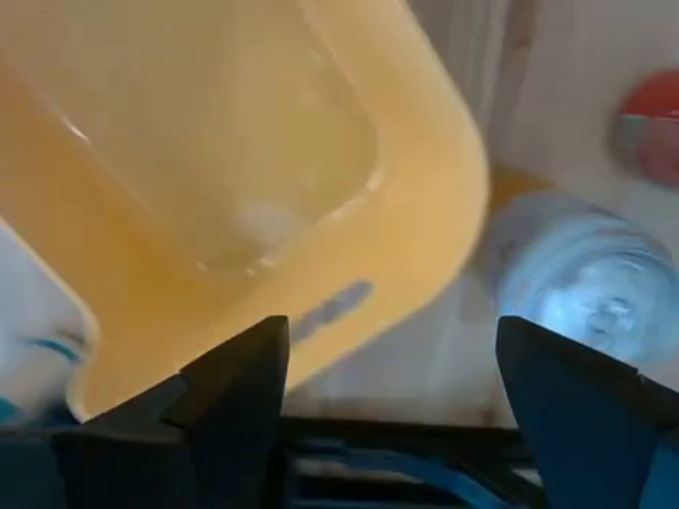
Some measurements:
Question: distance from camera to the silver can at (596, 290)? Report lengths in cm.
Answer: 15.4 centimeters

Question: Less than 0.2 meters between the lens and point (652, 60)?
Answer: no

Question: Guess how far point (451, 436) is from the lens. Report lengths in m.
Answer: 0.318 meters

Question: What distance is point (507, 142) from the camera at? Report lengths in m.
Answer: 0.257 meters

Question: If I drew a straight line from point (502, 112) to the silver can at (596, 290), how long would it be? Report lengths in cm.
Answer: 13.4 centimeters

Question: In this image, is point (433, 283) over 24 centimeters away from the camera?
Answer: no

